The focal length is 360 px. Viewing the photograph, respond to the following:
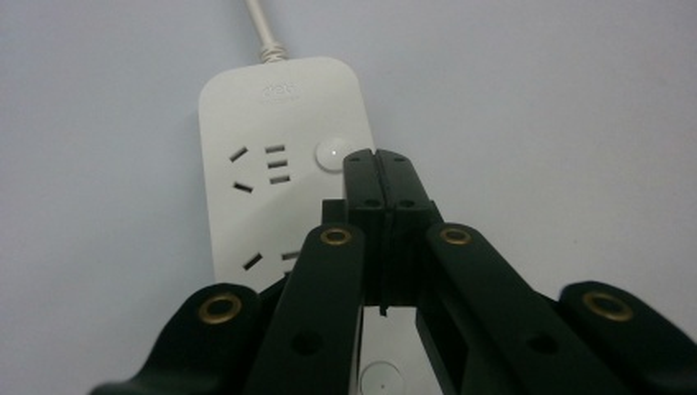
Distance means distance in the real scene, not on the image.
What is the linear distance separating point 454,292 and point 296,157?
0.319ft

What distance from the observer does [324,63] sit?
6.14 inches

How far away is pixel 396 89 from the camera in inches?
7.42

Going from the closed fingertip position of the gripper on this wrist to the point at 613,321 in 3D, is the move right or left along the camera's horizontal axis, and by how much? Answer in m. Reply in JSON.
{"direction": "right", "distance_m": 0.038}

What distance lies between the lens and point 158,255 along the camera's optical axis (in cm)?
15.7

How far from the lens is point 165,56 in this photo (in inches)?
7.40

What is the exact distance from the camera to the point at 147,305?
0.151 m

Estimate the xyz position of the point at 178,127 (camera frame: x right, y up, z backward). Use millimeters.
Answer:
(-84, 35, -176)

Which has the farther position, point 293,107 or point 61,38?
point 61,38

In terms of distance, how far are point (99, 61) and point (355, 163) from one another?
0.551 feet

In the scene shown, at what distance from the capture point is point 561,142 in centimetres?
18.3

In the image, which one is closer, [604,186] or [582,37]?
[604,186]

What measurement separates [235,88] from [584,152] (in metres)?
0.173

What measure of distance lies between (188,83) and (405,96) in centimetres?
11.3

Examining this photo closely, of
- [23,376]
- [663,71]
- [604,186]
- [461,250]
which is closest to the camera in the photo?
[461,250]

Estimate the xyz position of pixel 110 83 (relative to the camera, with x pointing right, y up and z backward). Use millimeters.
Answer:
(-123, 59, -183)

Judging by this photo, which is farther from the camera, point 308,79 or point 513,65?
point 513,65

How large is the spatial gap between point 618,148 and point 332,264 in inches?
7.39

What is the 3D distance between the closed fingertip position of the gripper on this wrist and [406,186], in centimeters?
1.9

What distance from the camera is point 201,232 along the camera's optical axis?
0.161 m

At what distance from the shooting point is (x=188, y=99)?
0.180m

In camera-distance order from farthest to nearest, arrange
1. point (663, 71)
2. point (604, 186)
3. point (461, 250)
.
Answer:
point (663, 71) → point (604, 186) → point (461, 250)

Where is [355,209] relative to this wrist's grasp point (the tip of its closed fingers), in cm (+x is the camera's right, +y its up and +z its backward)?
(-0.3, -0.7, 2.5)

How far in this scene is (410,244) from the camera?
0.081 metres

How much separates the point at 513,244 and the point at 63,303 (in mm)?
201

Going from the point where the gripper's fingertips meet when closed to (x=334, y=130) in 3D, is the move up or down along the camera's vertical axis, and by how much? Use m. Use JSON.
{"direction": "up", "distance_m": 0.023}

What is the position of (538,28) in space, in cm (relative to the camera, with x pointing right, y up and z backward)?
(10.9, 9.7, -20.3)
